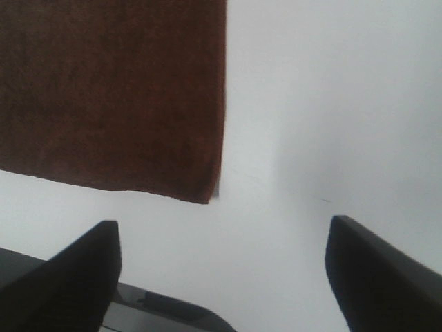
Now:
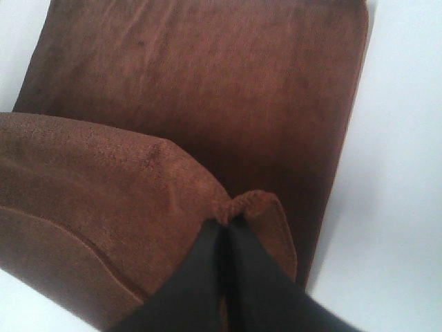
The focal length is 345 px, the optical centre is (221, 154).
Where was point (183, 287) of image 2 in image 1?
on the gripper
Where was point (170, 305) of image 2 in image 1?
on the gripper
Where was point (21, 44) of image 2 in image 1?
out of view
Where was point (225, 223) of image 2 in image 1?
on the gripper
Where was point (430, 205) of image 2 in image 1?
out of view
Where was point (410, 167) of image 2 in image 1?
out of view
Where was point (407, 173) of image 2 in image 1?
out of view
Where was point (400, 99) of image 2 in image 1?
out of view
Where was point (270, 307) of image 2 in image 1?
on the gripper
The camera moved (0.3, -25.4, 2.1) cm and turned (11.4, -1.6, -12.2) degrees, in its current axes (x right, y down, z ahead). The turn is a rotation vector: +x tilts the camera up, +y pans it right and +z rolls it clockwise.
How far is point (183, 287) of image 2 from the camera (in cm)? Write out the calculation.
Match in image 1: it moves with the camera, so can't triangulate
Estimated depth ≈ 7.7 cm
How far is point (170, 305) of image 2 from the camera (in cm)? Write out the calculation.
Match in image 1: it moves with the camera, so can't triangulate
Estimated depth ≈ 6.9 cm
